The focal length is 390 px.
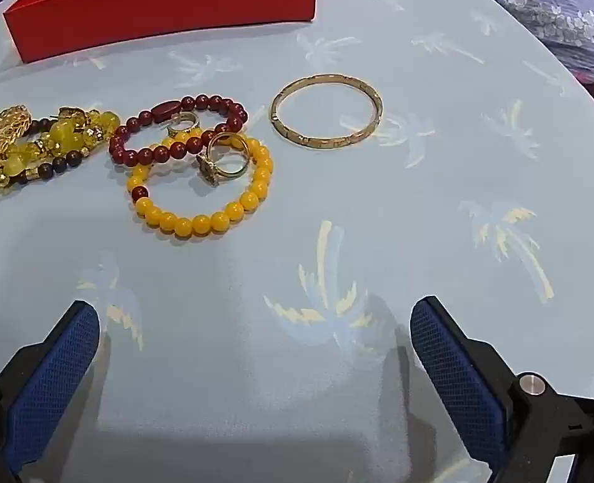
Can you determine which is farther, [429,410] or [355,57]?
[355,57]

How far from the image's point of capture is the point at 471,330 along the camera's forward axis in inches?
5.16

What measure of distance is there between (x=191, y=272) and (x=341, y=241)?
0.192 feet

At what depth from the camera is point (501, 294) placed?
13.9 cm

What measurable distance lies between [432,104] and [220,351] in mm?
173

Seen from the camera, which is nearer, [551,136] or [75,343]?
[75,343]

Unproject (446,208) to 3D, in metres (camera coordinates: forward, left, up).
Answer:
(0.162, -0.066, 0.013)

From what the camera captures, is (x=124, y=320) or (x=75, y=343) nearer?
(x=75, y=343)

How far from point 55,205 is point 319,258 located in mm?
123

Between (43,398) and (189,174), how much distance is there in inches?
4.71

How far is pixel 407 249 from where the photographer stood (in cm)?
15.0

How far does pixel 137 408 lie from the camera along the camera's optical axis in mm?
112

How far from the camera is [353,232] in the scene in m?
0.154

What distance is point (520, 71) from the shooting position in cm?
23.6

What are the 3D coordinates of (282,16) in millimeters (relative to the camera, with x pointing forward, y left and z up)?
(248, 8, 162)

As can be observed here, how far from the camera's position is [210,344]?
0.417ft

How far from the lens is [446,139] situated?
18.7 cm

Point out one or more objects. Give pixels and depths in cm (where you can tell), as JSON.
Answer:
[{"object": "gold ring", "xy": [226, 156]}, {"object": "orange bead bracelet", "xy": [201, 184]}, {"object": "dark red bead bracelet", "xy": [179, 127]}, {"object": "round table", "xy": [535, 278], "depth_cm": 14.3}, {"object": "thin gold bangle", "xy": [327, 119]}]
